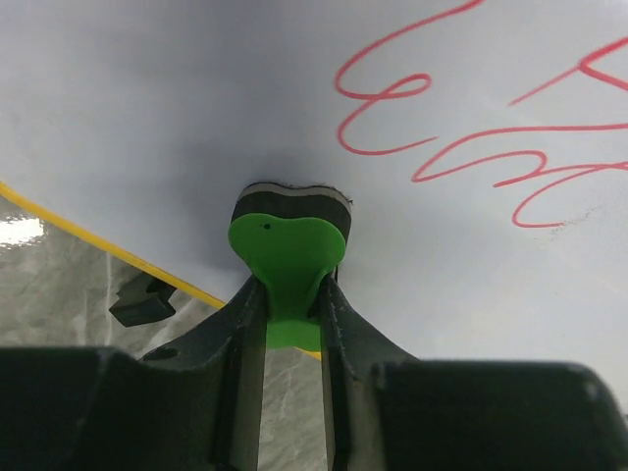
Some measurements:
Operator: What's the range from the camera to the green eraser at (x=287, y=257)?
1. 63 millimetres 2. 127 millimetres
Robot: 2.
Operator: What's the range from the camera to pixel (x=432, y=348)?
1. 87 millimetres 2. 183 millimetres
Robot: 2.
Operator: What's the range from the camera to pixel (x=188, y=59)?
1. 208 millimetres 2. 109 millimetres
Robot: 2.
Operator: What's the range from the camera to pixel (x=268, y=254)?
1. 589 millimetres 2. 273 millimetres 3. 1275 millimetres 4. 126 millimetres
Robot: 4.
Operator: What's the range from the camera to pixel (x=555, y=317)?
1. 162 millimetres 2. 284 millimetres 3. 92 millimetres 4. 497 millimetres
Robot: 1.
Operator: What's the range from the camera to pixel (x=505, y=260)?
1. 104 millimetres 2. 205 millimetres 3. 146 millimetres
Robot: 3.
